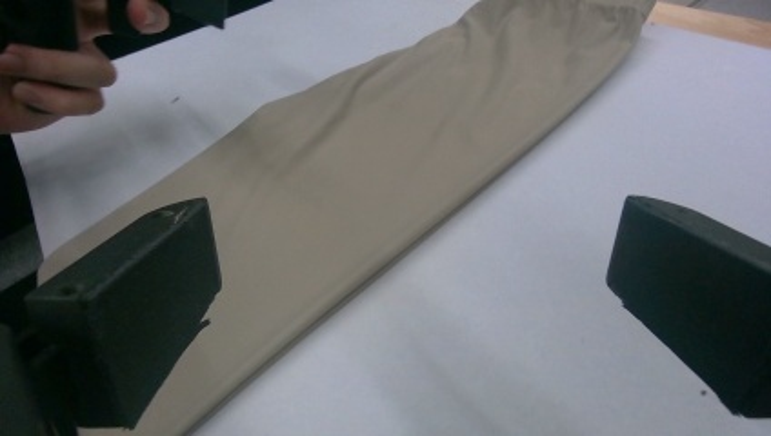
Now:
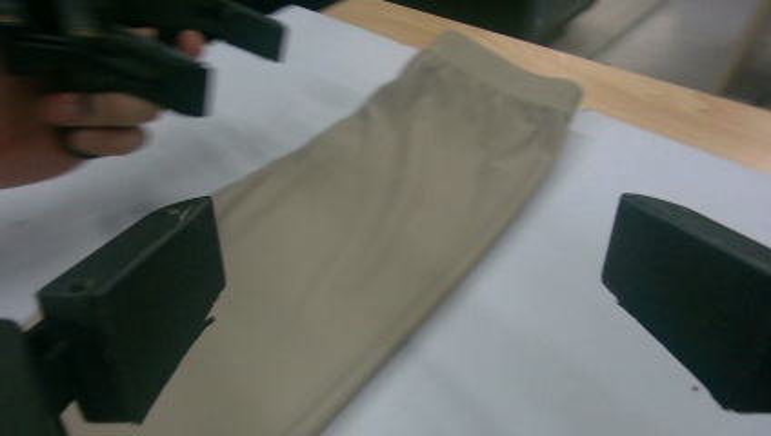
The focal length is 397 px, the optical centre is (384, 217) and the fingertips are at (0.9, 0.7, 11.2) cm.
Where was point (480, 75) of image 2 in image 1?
out of view
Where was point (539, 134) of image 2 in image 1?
[619, 29]
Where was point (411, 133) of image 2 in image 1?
[508, 35]
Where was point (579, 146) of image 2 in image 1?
[649, 46]
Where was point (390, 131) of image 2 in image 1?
[487, 36]
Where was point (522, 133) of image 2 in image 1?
[604, 29]
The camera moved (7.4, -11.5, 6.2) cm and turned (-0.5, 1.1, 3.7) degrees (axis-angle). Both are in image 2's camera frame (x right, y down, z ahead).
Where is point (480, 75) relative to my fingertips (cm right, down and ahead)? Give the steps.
In image 1: out of view, so can't triangulate
Depth by eye: about 29.4 cm
Right of the camera = (x - centre x) * depth / focal length = (480 - 384) * 29.4 / 397 = 7.1 cm
Down from the camera = (y - centre y) * depth / focal length = (75 - 217) * 29.4 / 397 = -10.5 cm
From the fingertips = (right, down, depth) - fingertips = (7.1, -10.5, 29.4) - (0.9, 0.7, 11.2) = (6.2, -11.2, 18.2) cm
Between the fingers? no
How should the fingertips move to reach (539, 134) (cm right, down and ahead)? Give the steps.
In image 1: (619, 29)
Lens distortion: small
With the camera's turn undone = (619, 29) rotated by (0.5, -1.1, -3.7) degrees = (597, 12)
Shift in y = 12 - 134 = -122 px
Pixels from centre = 12 - 217 = -205 px
Depth = (focal length * move down - pixels from centre * move ahead) / shift = (397 * (-11.5) - (-205) * 6.2) / (-122) = (-4565.5 - (-1271)) / (-122) = -3294.5 / (-122) = 27.0 cm
Right of the camera = (x - centre x) * depth / focal length = (539 - 384) * 27.0 / 397 = 10.5 cm
Down from the camera = (y - centre y) * depth / focal length = (134 - 217) * 27.0 / 397 = -5.6 cm
From the fingertips = (right, down, depth) - fingertips = (10.5, -5.6, 27.0) - (0.9, 0.7, 11.2) = (9.6, -6.3, 15.8) cm
Between the fingers? no
